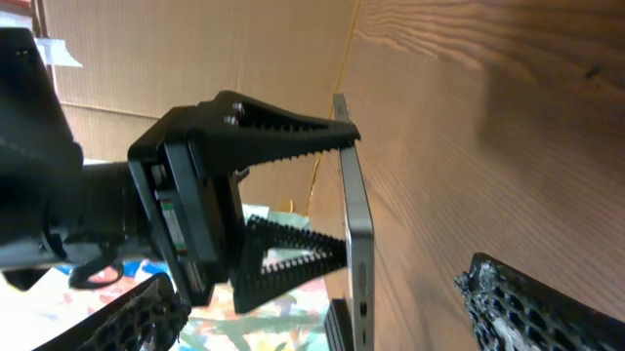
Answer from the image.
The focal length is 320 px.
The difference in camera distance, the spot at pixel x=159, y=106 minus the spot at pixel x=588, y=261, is 52.8 centimeters.
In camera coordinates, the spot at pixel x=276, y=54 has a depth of 67.3 centimeters.
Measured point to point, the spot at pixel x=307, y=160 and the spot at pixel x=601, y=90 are 64.4 centimeters apart.
